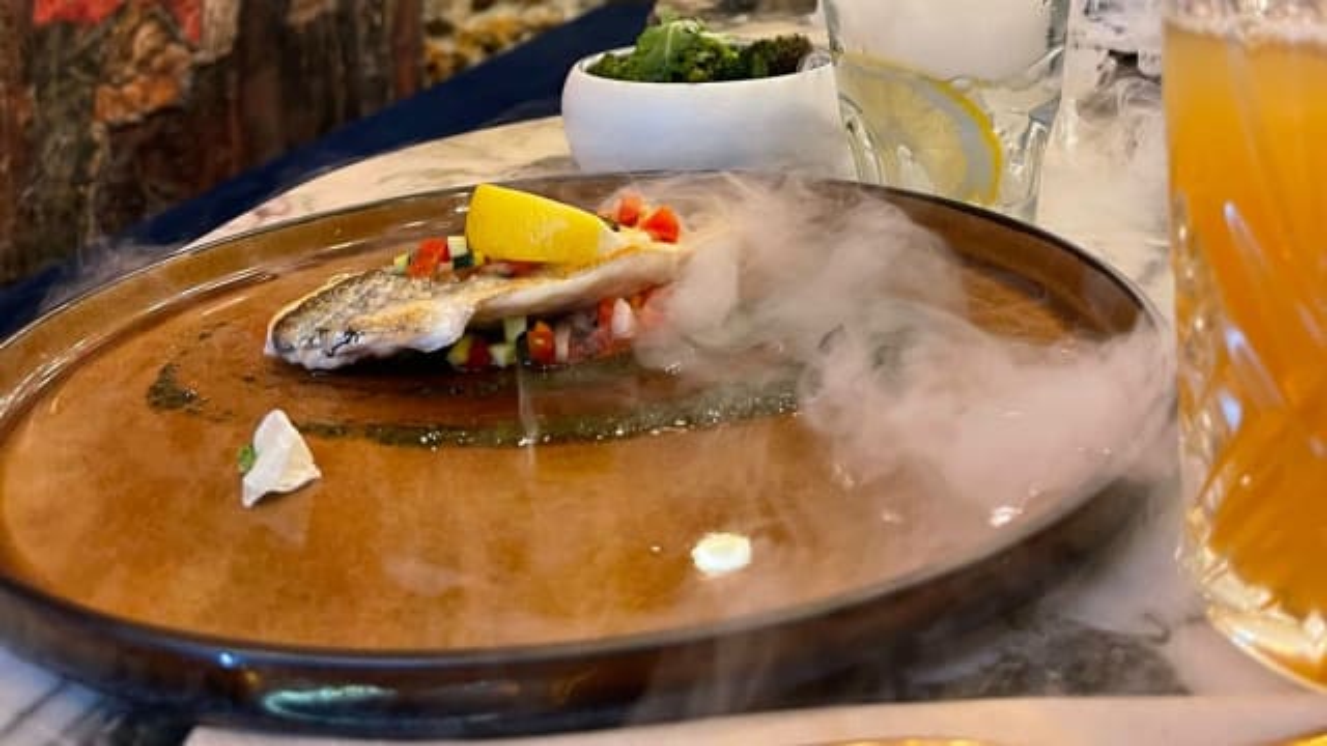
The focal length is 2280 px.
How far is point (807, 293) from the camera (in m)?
0.707
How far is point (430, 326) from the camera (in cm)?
68.6
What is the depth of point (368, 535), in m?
0.580
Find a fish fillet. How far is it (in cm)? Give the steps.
Pixel: (448, 307)
Endpoints: (270, 336), (685, 257)
Apparent span = sqrt((685 - 270)**2 + (336 - 257)**2) = 422 px
Physical span ~ 12.9 cm
Depth = focal length * physical span / apparent span = 2280 * 12.9 / 422 = 69.7 cm
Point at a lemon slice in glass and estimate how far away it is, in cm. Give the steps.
Pixel: (925, 129)
Endpoints: (842, 61), (998, 191)
Apparent span = sqrt((998 - 842)**2 + (191 - 61)**2) = 203 px
Physical span ~ 6.9 cm
Depth = focal length * physical span / apparent span = 2280 * 6.9 / 203 = 77.5 cm
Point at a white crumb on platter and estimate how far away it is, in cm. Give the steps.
Pixel: (278, 461)
Endpoints: (251, 506), (289, 417)
Apparent span = sqrt((289 - 251)**2 + (506 - 417)**2) = 97 px
Physical span ~ 2.6 cm
Depth = focal length * physical span / apparent span = 2280 * 2.6 / 97 = 61.1 cm
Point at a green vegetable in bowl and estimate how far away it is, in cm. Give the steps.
Pixel: (701, 56)
Endpoints: (589, 69), (809, 52)
Apparent span = sqrt((809 - 589)**2 + (69 - 52)**2) = 221 px
Physical span ~ 8.2 cm
Depth = focal length * physical span / apparent span = 2280 * 8.2 / 221 = 84.6 cm
